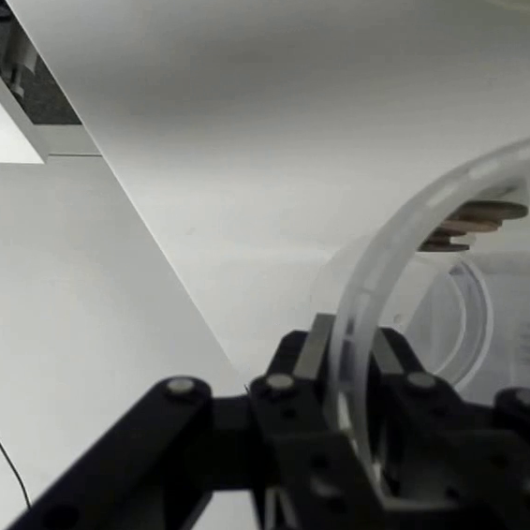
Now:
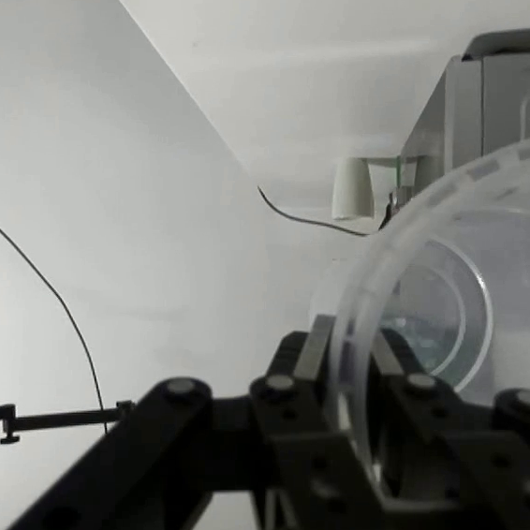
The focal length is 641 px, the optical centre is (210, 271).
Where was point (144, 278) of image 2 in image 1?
hidden
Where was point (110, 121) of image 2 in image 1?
[106, 303]
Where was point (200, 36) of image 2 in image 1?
[194, 224]
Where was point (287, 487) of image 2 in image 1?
on the gripper
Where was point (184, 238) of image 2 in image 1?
hidden
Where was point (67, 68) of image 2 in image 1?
[72, 250]
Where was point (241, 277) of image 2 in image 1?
hidden
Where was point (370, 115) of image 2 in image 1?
hidden
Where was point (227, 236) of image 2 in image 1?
hidden
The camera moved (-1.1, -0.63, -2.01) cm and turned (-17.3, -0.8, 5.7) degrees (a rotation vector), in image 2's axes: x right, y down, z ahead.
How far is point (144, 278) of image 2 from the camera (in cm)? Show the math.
Match in image 1: hidden, so can't triangulate
Estimated depth ≈ 194.9 cm
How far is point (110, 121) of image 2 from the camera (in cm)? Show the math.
Match in image 1: (106, 303)
Lens distortion: small
With the camera's turn undone = (106, 303) rotated by (17.3, 0.8, -5.7) degrees = (106, 117)
Shift in x = 106 − 110 = -4 px, too small to triangulate
Estimated depth ≈ 196.7 cm
